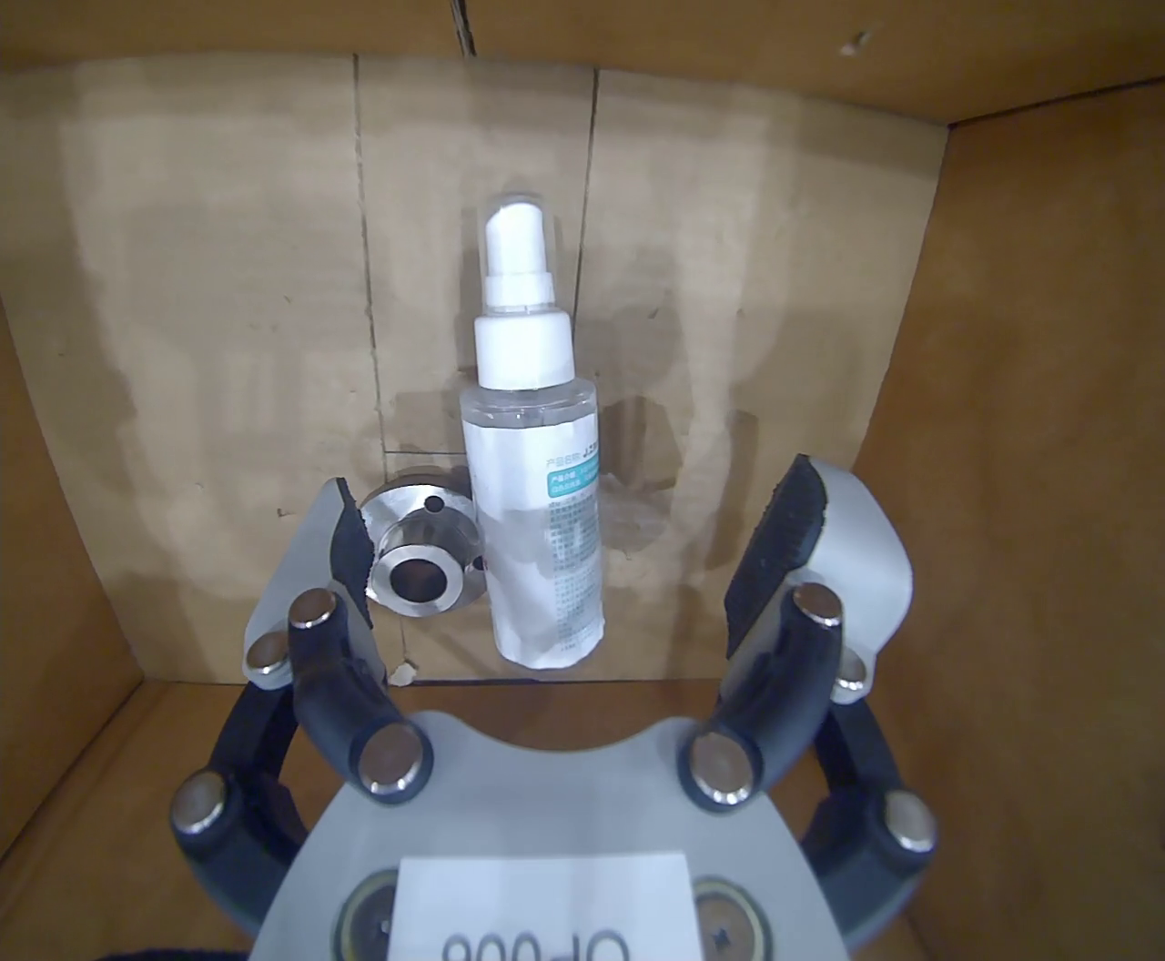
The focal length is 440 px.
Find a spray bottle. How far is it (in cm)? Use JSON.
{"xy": [528, 419], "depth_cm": 11.1}
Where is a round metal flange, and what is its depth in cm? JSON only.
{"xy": [422, 521], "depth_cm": 14.7}
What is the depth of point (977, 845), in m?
0.105
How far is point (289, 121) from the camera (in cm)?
10.8
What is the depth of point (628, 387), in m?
0.144
